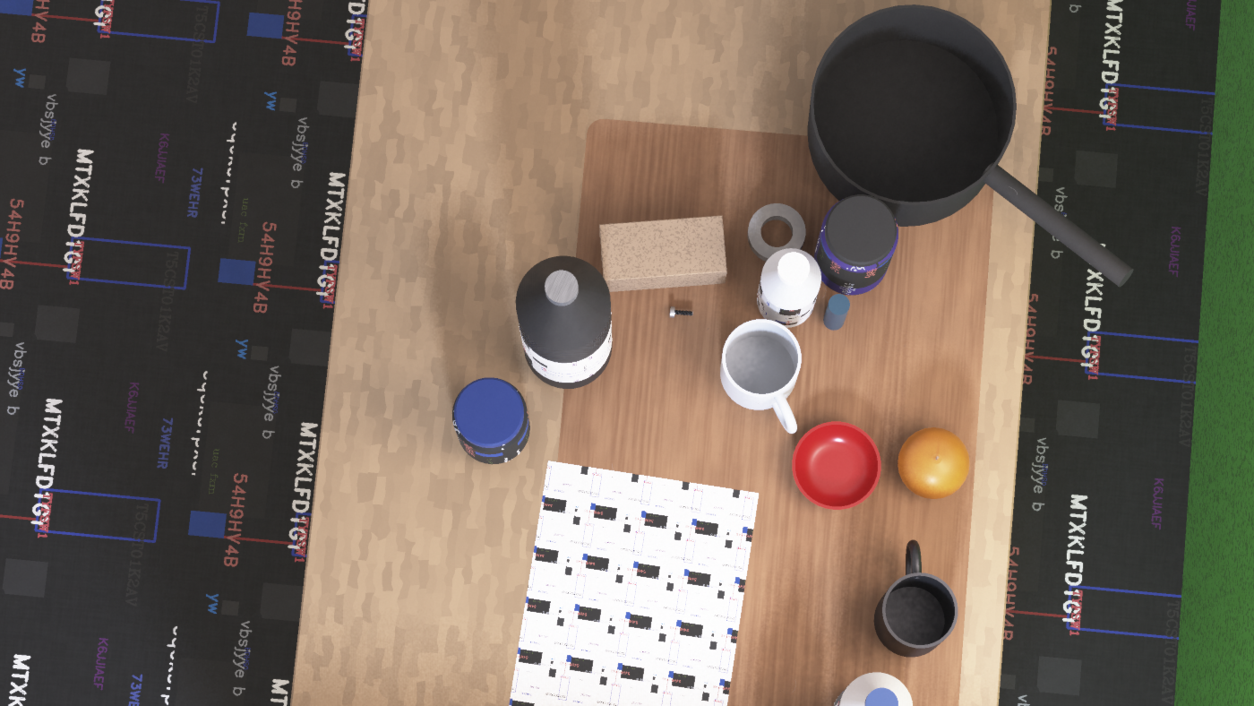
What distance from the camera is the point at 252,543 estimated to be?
4.116m

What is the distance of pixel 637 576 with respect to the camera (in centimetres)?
323.7

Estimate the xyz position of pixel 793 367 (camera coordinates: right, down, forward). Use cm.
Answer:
(16.5, 1.5, 326.7)

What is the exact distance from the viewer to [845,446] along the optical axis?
325.3 cm

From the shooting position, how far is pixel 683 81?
332.1cm

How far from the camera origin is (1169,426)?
13.581 ft

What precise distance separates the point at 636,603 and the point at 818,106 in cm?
53.2

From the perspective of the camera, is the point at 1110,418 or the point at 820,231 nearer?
the point at 820,231

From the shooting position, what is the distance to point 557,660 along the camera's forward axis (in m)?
3.223

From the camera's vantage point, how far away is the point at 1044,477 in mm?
4129

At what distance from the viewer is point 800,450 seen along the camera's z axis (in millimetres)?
3238

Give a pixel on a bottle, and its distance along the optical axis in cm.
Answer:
[788, 287], 314.2 cm

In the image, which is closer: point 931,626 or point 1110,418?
point 931,626

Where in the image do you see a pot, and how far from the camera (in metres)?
(925, 123), 3.309 metres

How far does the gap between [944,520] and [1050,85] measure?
1.115 meters

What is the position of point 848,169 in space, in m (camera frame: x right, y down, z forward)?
(0.222, -0.183, 3.301)

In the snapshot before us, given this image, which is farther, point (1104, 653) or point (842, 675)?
point (1104, 653)

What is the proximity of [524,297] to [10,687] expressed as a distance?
1.334 metres

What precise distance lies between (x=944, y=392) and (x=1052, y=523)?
2.940 feet
